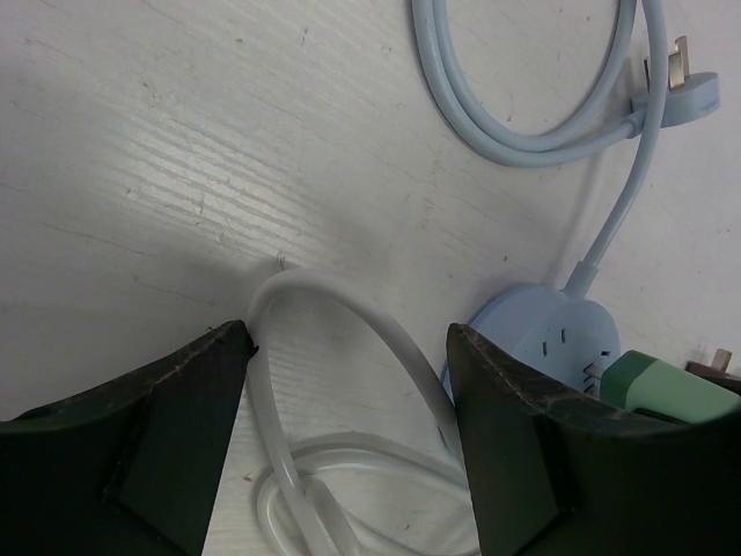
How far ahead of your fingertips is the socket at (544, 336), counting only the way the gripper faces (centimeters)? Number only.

2.6

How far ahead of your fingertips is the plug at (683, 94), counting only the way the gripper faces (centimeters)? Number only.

13.1

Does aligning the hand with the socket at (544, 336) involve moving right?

yep

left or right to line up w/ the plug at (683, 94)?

right

